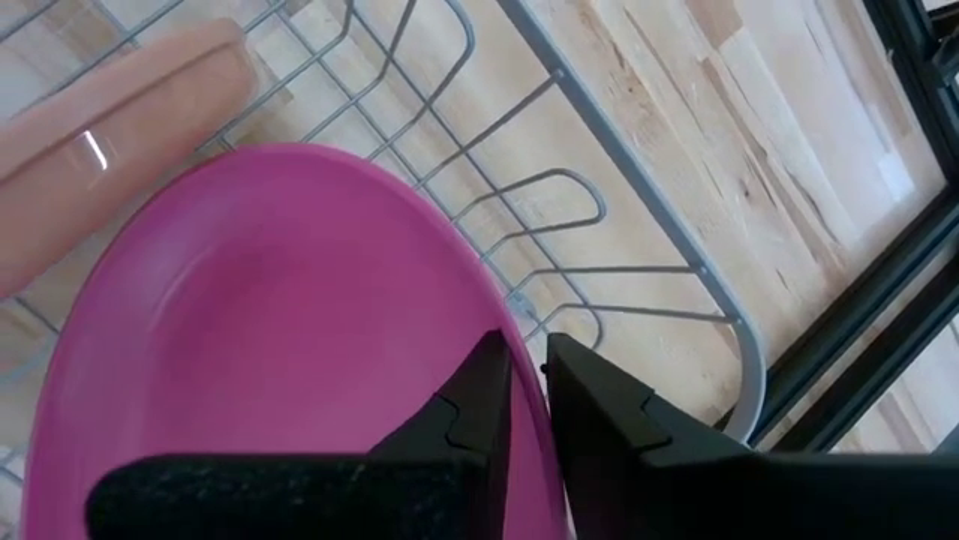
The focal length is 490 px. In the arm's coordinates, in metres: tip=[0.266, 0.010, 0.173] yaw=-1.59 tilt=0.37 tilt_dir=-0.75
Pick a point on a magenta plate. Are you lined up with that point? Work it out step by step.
Magenta plate: pixel (285, 330)
Going straight down, the gripper lands at: (427, 279)
Offset right in the image ~ -0.059 m
Offset up in the image ~ 0.000 m
Image right, in the arm's axes = (cos(yaw), sin(yaw)) = (cos(-1.59), sin(-1.59)) = (-0.019, -1.000)
Image up, in the arm's axes = (-sin(yaw), cos(yaw)) = (1.000, -0.019)
Move = offset right * image right + offset up * image up = -0.059 * (-0.019, -1.000) + 0.000 * (1.000, -0.019) = (0.001, 0.059) m
Goal = tip + move = (0.266, 0.010) + (0.001, 0.059) = (0.267, 0.069) m
Distance to move = sqrt(0.001**2 + 0.059**2) = 0.059 m
Lined up (within 0.02 m)? 0.059 >= 0.02, so no
